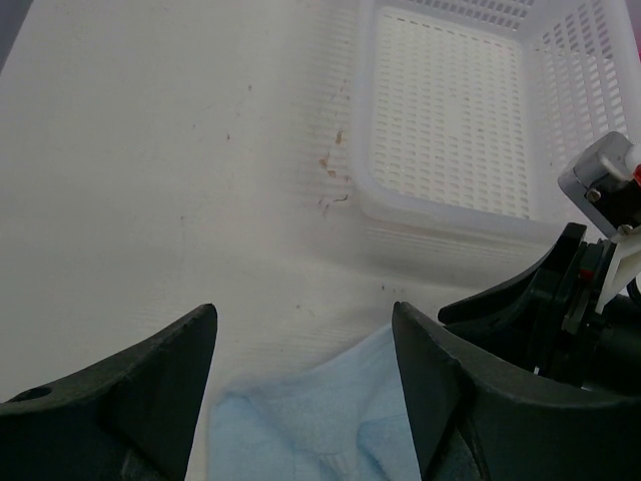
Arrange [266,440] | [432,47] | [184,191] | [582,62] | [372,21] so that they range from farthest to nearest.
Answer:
[432,47] > [582,62] > [184,191] > [372,21] > [266,440]

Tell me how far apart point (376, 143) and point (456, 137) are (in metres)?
0.092

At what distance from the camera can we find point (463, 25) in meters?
0.467

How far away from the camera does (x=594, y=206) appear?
0.169 m

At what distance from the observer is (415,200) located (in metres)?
0.259

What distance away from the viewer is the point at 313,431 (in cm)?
29.3

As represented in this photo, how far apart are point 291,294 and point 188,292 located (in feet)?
0.272

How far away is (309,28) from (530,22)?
0.862ft

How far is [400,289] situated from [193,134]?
0.234 metres

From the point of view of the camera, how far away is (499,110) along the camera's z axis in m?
0.438

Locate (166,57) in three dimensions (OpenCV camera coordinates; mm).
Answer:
(-157, -182, 378)

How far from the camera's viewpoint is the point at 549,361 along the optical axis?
192 mm

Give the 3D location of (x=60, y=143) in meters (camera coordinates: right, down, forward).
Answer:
(-0.228, -0.085, 0.330)

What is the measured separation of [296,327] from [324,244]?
77 mm

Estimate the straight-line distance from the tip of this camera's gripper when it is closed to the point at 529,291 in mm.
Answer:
119

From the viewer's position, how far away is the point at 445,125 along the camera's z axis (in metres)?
0.415

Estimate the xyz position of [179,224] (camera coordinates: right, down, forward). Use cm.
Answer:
(-12.4, -1.6, 32.7)

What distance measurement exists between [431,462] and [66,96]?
40.3cm

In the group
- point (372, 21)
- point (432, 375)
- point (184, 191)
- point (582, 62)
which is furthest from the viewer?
point (582, 62)

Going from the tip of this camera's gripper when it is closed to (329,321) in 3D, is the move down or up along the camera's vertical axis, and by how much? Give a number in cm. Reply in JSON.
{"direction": "down", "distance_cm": 4.0}

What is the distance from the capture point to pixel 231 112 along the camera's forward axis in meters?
0.372

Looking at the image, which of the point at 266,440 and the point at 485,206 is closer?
the point at 266,440

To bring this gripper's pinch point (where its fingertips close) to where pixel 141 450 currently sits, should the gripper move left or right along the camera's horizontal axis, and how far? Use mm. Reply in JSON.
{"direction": "left", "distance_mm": 33}

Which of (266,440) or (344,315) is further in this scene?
(344,315)

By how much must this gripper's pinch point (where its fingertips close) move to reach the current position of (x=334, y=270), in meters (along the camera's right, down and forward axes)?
(0.014, -0.001, 0.193)

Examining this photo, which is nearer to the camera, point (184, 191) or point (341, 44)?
point (184, 191)

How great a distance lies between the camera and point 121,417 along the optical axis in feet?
0.253
